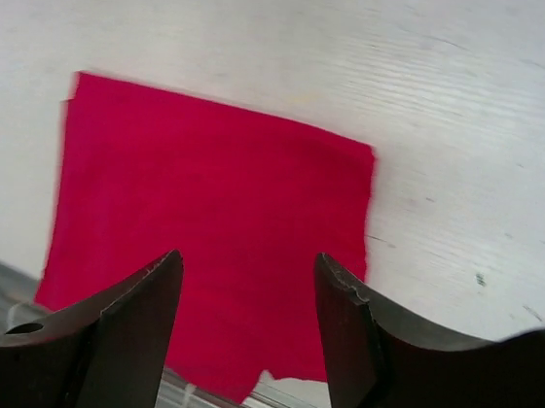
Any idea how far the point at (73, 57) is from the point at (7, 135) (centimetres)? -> roughly 10.8 cm
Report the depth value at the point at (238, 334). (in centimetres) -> roughly 31.3 cm
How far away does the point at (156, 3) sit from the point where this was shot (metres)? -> roughly 0.284 m
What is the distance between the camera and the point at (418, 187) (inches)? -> roughly 10.1 in
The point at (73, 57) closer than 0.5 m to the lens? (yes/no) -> yes
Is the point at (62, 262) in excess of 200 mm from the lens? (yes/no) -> yes
